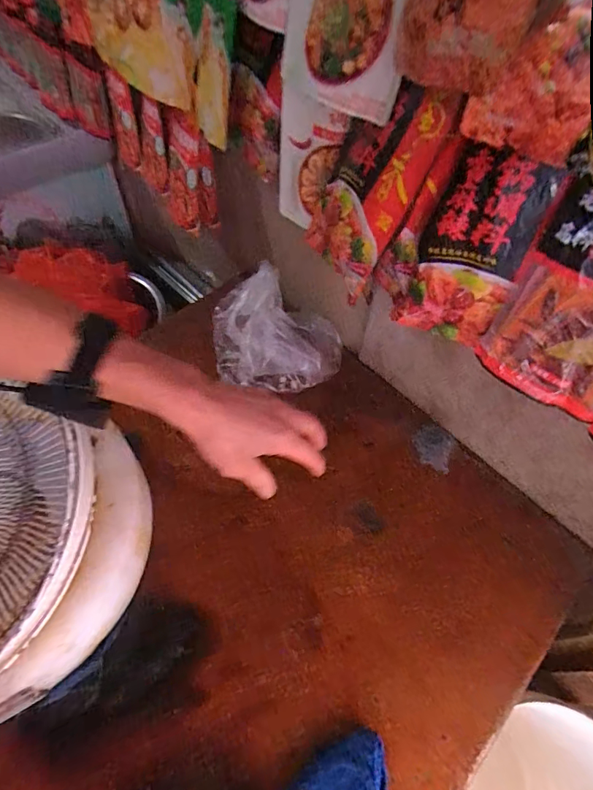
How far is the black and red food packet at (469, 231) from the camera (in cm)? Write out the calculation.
Endpoints: (513, 150), (429, 330)
Actual size ≈ 21.7 cm
Size in the image = sqrt((513 - 429)^2 + (330 - 150)^2) = 199 px
Focal length ≈ 420 px
Distance from the camera = focal length * actual size / size in the image = 420 * 21.7 / 199 = 45.8 cm
